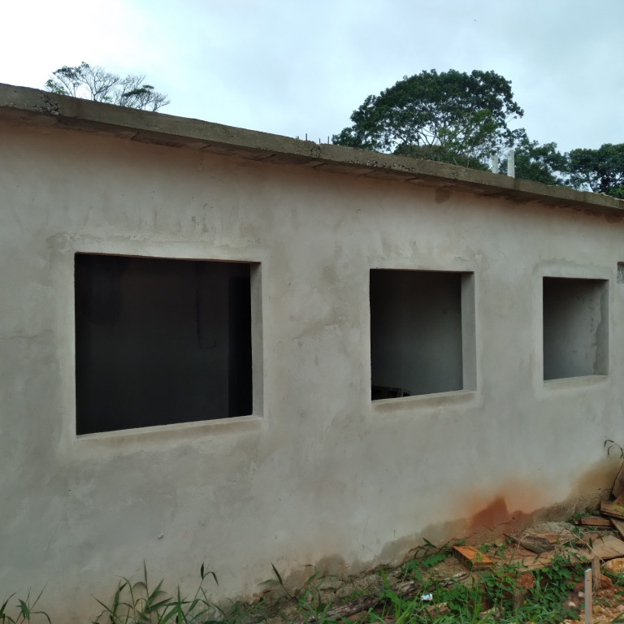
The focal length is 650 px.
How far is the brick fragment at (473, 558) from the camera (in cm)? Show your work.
Edges: (454, 545), (489, 567)
Real span ≈ 31.4 cm
Apparent span = √((489 − 454)² + (567 − 545)²) = 41 px
Depth = focal length × real span / apparent span = 650 × 31.4 / 41 = 497.8 cm
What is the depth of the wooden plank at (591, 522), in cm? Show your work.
Edges: (575, 520), (611, 523)
Real span ≈ 34.5 cm
Apparent span = √((611 − 575)² + (523 − 520)²) = 36 px
Depth = focal length × real span / apparent span = 650 × 34.5 / 36 = 622.9 cm
